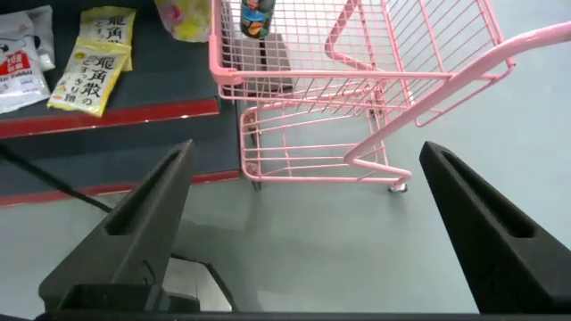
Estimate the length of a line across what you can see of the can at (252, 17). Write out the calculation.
Physical size ≈ 5.9 cm
Edge pixels: (241, 17), (270, 19)
Size in pixels = √((270 - 241)² + (19 - 17)²) = 29 px
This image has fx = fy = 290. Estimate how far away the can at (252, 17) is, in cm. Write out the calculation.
Depth = focal length × physical size / size in pixels = 290 × 5.9 / 29 = 59.0 cm
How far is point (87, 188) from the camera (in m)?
1.041
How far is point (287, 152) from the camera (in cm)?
116.6
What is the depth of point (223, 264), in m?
1.069
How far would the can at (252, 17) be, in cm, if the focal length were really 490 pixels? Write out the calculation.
Depth = focal length × physical size / size in pixels = 490 × 5.9 / 29 = 99.7 cm
